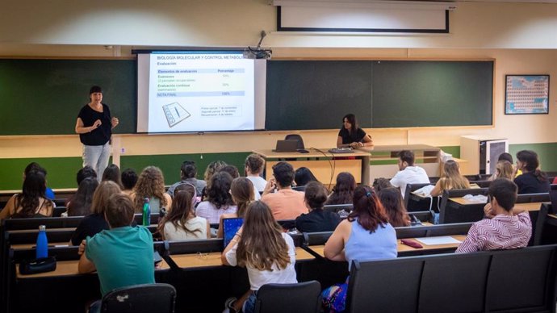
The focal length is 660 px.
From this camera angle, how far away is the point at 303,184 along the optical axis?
741cm

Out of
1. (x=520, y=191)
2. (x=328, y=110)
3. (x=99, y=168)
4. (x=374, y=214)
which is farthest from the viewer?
(x=328, y=110)

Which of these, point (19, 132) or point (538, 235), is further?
point (19, 132)

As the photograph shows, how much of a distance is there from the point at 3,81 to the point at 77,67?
1077 millimetres

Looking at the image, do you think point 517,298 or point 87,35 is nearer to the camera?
point 517,298

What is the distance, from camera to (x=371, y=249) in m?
4.27

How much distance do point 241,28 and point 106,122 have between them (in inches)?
86.2

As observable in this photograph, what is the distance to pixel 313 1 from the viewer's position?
348 inches

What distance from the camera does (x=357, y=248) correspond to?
4.27m

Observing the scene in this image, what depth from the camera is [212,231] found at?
5.36 metres

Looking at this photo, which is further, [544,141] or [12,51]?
[544,141]

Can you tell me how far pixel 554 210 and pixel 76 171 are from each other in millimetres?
7240

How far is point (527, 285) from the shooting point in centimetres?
454

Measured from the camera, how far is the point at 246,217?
13.4ft

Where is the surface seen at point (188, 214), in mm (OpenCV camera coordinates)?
(-683, 444, 4996)

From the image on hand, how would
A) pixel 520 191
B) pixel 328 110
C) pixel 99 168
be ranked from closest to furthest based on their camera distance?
pixel 520 191 → pixel 99 168 → pixel 328 110

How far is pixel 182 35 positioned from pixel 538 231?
505cm

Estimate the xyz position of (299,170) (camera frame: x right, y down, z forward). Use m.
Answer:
(0.24, 0.16, 7.42)

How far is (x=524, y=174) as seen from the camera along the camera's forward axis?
701cm

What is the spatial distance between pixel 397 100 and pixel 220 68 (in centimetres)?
318

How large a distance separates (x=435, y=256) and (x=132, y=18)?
5.51 meters

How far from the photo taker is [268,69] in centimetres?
1082

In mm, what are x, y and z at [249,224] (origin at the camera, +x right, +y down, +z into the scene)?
(-177, 422, 4070)
